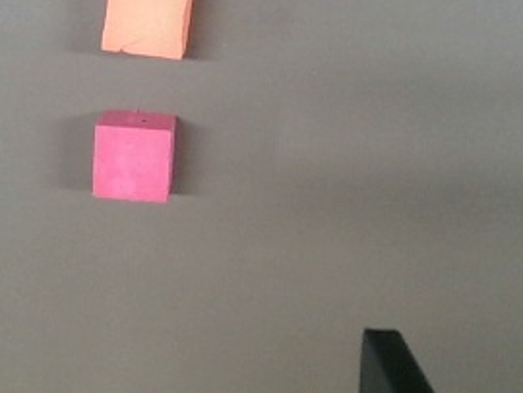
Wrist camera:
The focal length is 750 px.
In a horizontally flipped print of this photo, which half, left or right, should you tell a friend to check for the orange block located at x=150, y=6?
right
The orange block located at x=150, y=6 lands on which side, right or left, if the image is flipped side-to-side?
right
